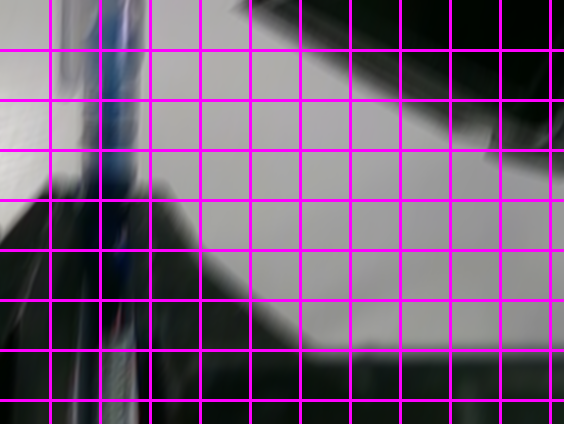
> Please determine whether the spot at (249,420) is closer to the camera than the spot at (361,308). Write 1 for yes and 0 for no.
1
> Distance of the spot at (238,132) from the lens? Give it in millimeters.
409 mm.
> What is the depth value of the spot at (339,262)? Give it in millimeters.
416 mm.
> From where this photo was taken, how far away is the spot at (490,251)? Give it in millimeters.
482 mm.
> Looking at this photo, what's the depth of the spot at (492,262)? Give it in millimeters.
480 mm.
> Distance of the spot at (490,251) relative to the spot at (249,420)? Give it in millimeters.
462 mm.
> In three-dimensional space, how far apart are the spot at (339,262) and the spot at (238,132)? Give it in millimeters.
76 mm.
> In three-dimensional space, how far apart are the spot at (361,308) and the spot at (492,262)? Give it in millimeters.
100 mm.
